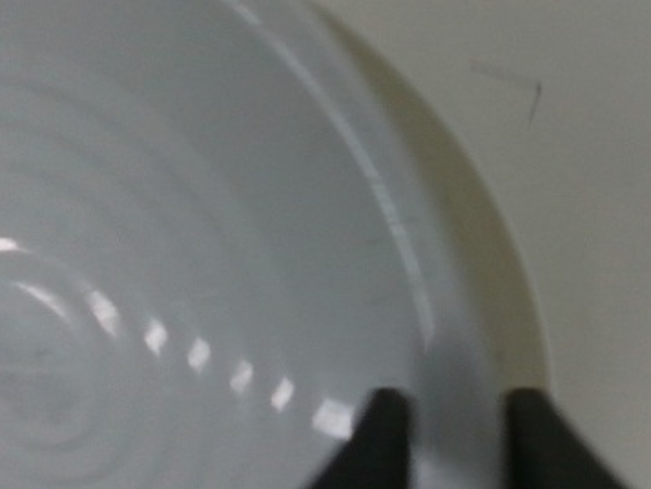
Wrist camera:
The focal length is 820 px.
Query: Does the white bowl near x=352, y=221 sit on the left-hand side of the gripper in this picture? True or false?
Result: True.
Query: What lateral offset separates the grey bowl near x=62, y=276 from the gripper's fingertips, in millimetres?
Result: left 70
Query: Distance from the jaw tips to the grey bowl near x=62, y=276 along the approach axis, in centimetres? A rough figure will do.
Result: 4
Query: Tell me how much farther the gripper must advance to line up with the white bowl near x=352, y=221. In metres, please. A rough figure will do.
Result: 0.03
